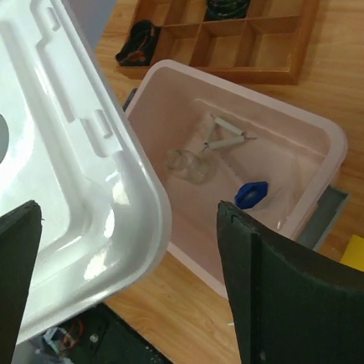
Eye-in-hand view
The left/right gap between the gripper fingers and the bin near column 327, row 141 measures 8 in to the right.
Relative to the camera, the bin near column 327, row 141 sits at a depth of 15 in.
